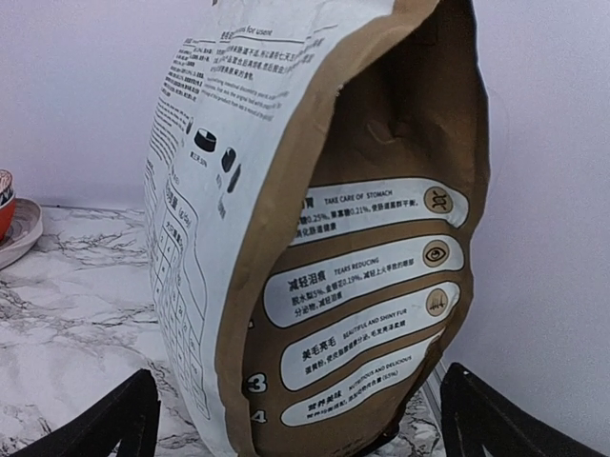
Work out how far point (101, 332) is from the camera's viewpoint. (Unit: millimeters) -> 247 millimeters
Could you estimate how far point (228, 240) is from the camera? (Unit: millimeters) -> 84 millimeters
In this image, which is closer: point (59, 160) or point (57, 404)? -> Point (57, 404)
Camera distance of point (573, 224)? (Unit: millimeters) -> 181 millimeters
